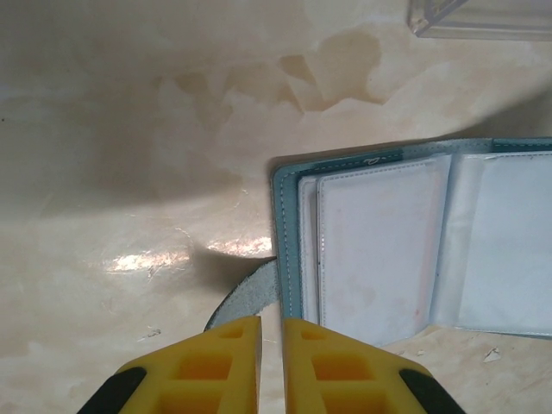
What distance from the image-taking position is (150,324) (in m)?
0.14

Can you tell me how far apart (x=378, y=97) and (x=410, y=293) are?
0.311 ft

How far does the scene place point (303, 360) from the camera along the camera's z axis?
68 millimetres

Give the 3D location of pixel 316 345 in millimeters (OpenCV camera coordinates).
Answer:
(10, 30, 74)

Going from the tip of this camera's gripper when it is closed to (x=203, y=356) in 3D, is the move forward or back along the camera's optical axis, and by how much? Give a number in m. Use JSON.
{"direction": "back", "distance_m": 0.021}

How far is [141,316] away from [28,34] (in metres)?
0.10

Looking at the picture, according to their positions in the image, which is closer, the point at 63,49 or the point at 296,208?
the point at 63,49

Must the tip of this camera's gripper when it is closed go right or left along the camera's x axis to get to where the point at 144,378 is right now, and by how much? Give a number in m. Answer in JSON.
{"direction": "left", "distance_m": 0.024}

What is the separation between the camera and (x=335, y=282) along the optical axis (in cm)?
15.0

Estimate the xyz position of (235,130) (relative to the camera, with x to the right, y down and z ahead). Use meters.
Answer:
(-0.012, -0.029, 0.123)

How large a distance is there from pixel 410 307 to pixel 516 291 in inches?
2.08

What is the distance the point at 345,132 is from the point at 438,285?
0.10 meters

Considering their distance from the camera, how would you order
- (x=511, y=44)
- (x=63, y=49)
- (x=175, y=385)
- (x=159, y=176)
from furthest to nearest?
(x=511, y=44), (x=159, y=176), (x=63, y=49), (x=175, y=385)

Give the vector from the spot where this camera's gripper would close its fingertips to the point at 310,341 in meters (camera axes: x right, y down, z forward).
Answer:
(0.008, -0.005, -0.018)

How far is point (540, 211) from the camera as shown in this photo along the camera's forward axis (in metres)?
0.15

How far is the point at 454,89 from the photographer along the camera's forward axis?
142 mm

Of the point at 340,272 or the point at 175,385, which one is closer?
the point at 175,385

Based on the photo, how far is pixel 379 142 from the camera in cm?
14.1

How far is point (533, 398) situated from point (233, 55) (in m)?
0.33

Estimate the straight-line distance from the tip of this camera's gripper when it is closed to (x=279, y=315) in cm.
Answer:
6.7

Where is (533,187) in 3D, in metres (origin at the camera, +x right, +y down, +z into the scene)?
(0.115, -0.010, 0.147)

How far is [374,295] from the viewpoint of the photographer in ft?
0.52

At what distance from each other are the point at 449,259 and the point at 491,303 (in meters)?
0.03

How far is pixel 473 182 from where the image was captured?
0.15 metres

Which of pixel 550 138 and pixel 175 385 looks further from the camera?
pixel 550 138

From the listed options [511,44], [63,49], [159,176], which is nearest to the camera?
[63,49]

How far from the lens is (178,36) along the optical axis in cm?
10.7
